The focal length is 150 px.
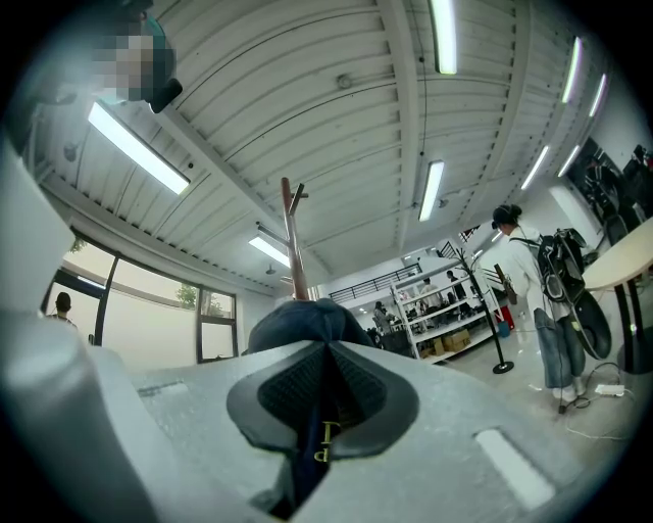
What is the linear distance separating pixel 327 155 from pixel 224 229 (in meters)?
1.735

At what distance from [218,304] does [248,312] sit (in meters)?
0.689

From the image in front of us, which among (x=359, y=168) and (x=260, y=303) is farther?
(x=260, y=303)

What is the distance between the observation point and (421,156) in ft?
5.329

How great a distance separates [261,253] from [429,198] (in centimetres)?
292.3

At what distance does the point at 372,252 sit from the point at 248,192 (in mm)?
3051

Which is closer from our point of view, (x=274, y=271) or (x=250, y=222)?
(x=250, y=222)

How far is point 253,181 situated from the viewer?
1532 millimetres

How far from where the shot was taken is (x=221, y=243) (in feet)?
7.341

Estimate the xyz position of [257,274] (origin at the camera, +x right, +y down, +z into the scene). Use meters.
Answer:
(-1.641, 0.258, 3.383)

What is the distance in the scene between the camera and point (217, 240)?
2151mm

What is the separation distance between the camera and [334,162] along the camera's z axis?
1.578m

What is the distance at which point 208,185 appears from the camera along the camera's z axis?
137.1 centimetres

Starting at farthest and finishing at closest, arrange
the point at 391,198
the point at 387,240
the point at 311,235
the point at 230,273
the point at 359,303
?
the point at 359,303 → the point at 387,240 → the point at 230,273 → the point at 311,235 → the point at 391,198

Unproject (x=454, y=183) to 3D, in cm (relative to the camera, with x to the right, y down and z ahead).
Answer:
(221.2, -140.0, 208.0)

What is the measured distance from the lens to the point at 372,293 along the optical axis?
515.6cm

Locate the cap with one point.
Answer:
(302,322)

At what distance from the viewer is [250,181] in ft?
4.984
